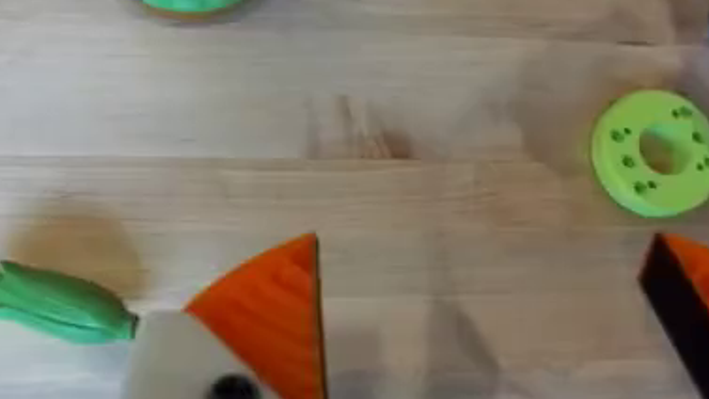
Question: How wide does the green disc measure?
A: 90 mm
B: 57 mm
Answer: A

Question: What's the camera's distance to the green disc?
A: 118 mm
B: 58 mm
C: 239 mm
D: 485 mm
Answer: D

